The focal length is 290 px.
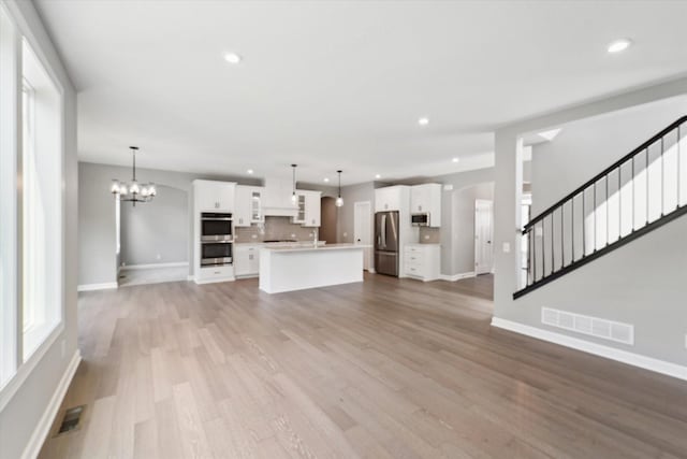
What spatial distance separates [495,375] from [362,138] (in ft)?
11.6

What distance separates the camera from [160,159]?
6.04 m

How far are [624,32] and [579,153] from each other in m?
2.83

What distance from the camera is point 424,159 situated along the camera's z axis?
5.99 meters

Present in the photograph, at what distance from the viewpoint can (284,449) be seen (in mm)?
1796

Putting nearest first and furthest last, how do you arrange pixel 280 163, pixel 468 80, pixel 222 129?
pixel 468 80, pixel 222 129, pixel 280 163

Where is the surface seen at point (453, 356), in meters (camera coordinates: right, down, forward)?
(1.19, 1.37, 3.12)

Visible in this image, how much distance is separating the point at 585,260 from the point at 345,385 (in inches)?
122

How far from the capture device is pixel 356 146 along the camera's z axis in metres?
5.02

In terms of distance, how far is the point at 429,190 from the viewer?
25.5 ft

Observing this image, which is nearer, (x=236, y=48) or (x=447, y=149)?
(x=236, y=48)

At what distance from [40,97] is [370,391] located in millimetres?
3584

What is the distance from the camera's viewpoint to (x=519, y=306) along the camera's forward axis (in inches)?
152

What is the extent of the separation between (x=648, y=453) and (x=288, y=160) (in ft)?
19.7

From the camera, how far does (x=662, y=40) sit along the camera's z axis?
211 cm

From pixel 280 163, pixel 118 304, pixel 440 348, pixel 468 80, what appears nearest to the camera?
pixel 468 80

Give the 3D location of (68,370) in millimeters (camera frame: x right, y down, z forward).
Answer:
(-2482, 1267, 2588)

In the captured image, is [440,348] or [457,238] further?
[457,238]

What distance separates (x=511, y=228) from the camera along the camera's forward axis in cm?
390

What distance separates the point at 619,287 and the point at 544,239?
68.1 inches

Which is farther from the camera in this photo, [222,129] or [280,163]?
[280,163]

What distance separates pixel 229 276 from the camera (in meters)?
7.39

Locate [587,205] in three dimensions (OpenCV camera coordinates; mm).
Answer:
(3708, -359, 4359)
